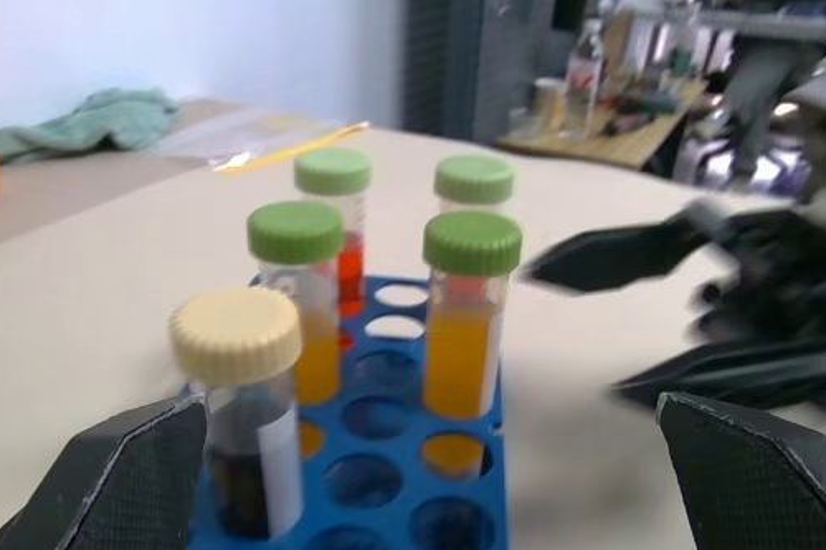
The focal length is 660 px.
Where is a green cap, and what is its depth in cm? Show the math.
Position in the image: (466, 241)
Edges: (423, 244), (521, 244)
Apparent size = 521 - 423 = 98 px
Physical size ≈ 3.2 cm
Depth = focal length * physical size / apparent size = 660 * 3.2 / 98 = 21.6 cm
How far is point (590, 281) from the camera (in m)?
0.278
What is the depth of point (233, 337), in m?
0.166
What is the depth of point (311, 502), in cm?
21.4
